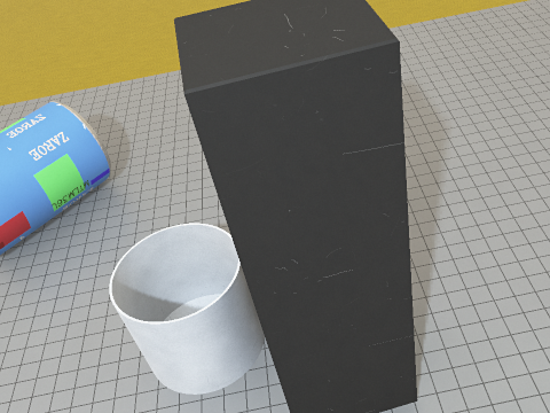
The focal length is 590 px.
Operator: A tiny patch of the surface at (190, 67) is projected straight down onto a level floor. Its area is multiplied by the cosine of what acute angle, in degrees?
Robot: about 0°
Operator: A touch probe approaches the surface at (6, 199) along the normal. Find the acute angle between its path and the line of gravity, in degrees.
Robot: about 69°
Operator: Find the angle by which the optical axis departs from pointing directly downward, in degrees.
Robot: about 50°
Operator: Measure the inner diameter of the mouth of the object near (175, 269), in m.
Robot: about 0.069m
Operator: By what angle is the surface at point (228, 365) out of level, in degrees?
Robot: about 90°
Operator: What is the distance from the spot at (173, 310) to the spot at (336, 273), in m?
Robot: about 0.179m
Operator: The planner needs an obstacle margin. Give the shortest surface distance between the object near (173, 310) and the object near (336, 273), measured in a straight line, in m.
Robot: about 0.010m
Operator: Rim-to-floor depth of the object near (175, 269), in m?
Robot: about 0.062m
